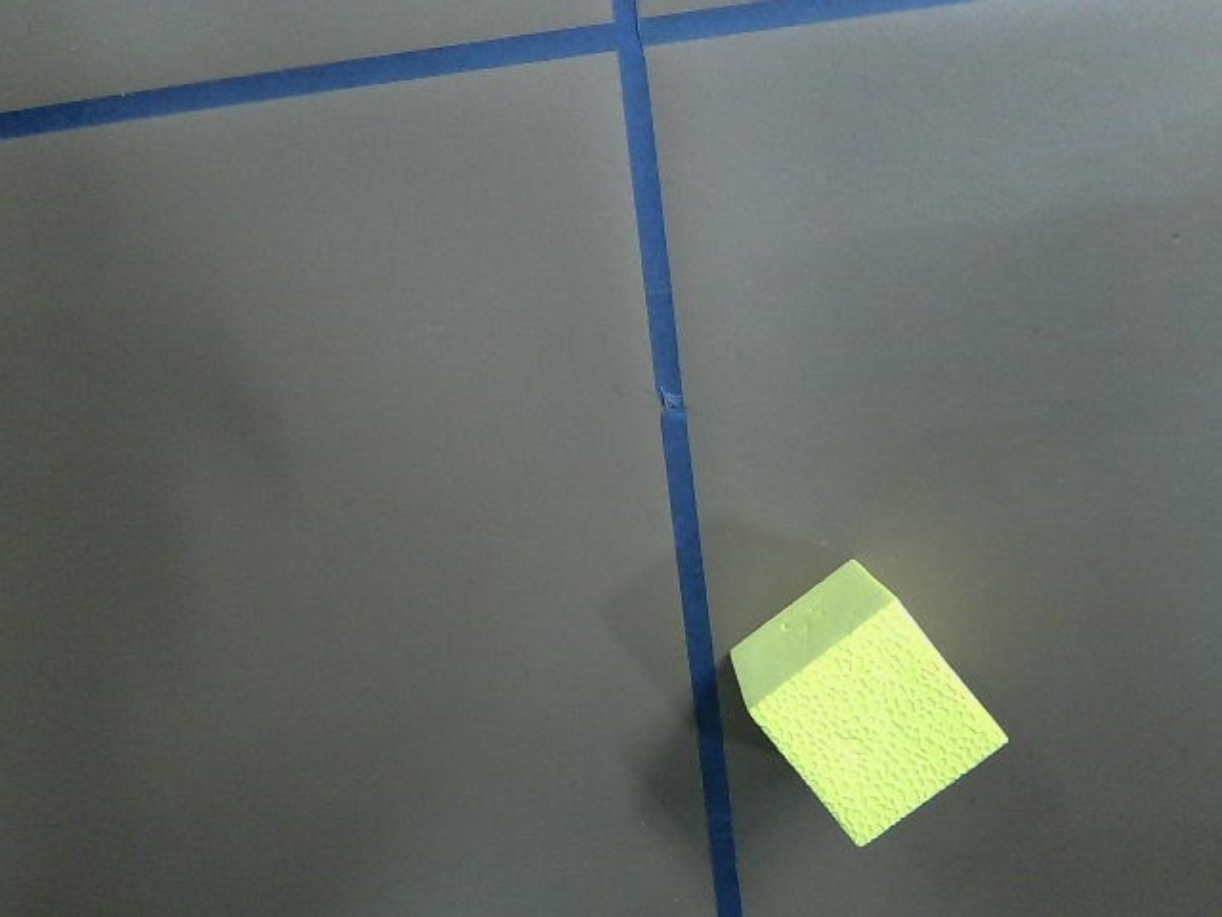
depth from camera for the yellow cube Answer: It's about 279 mm away.
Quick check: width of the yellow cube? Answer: Approximately 82 mm.
